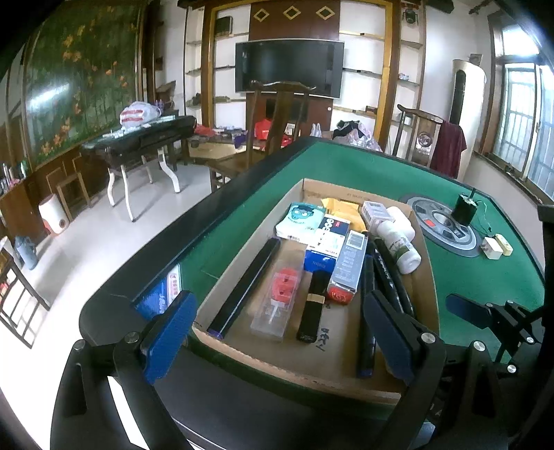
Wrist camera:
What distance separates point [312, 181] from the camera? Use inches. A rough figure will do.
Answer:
It's 14 in away.
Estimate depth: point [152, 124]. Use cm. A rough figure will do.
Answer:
The camera is 124 cm from point [152, 124].
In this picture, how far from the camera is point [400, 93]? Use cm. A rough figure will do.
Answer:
I'd estimate 156 cm.
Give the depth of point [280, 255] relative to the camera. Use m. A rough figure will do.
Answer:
Point [280, 255] sits about 0.25 m away.
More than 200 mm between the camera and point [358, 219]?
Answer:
yes
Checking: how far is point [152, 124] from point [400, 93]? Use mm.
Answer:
Just about 2308 mm.
